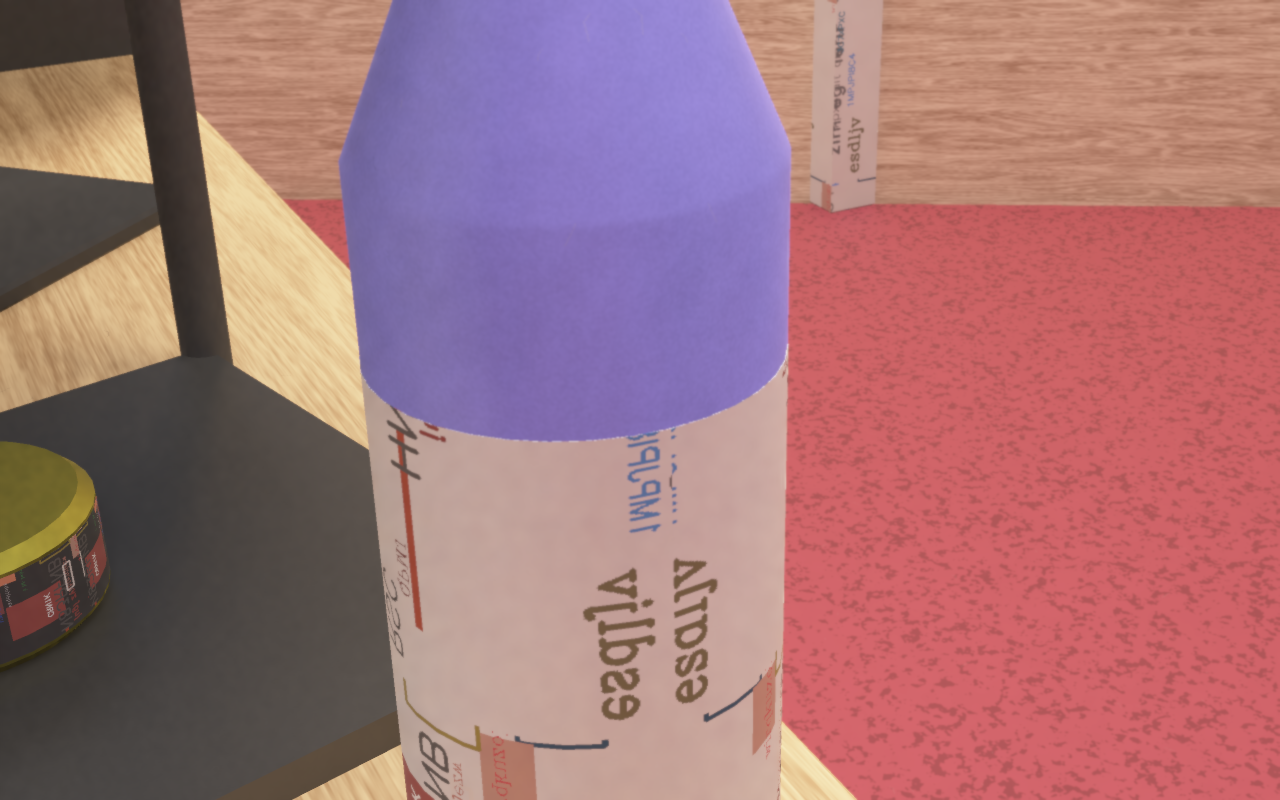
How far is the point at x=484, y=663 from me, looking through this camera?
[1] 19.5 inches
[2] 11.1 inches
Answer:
[2] 11.1 inches
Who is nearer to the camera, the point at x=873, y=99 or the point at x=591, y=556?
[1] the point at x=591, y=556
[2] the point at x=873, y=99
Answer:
[1] the point at x=591, y=556
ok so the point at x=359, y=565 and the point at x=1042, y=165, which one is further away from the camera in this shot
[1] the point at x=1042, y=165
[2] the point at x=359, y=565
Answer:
[1] the point at x=1042, y=165
